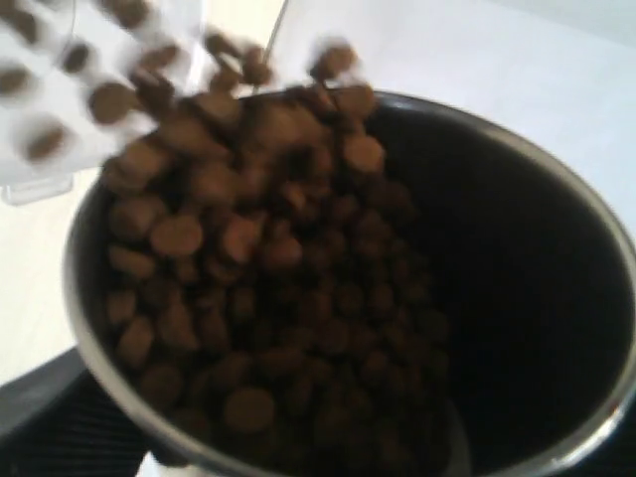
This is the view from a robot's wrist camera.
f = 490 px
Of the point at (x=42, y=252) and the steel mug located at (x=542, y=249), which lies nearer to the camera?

steel mug located at (x=542, y=249)

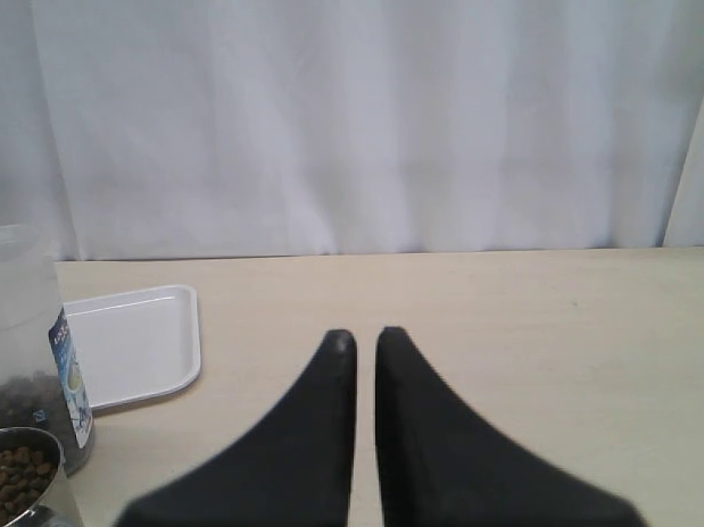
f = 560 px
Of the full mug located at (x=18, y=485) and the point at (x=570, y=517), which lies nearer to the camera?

point at (x=570, y=517)

